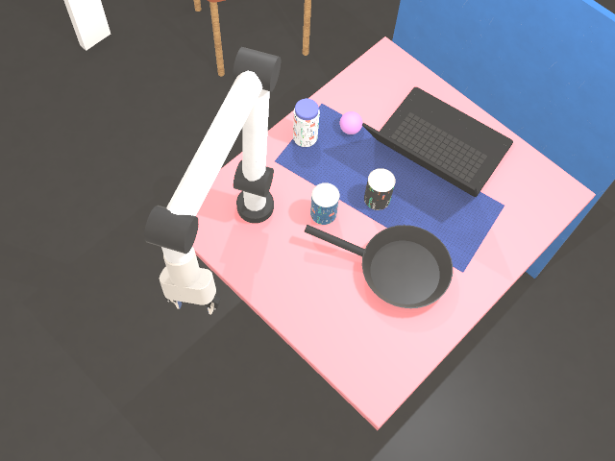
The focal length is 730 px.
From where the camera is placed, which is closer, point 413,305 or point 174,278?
point 174,278

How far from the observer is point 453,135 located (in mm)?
2146

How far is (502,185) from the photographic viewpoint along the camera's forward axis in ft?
6.856

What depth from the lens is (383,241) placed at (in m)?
1.978

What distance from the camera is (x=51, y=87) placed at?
3.055 m

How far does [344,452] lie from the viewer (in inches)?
95.60

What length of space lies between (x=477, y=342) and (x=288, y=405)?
2.334ft

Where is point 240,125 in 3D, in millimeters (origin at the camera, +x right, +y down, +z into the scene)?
(-140, -221, 1535)

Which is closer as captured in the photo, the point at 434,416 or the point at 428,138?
the point at 428,138

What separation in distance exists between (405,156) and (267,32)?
1.390m

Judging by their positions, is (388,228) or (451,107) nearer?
(388,228)

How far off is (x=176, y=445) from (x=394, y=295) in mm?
992

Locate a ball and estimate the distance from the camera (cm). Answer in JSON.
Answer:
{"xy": [351, 123], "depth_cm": 209.6}

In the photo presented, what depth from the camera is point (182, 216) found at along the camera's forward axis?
144.8 cm

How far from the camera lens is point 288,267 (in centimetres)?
195.3

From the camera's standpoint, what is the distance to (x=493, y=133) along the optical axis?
7.072 ft

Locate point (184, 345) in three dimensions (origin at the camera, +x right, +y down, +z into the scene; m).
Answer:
(-0.432, 0.405, 2.575)

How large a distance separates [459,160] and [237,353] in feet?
3.418
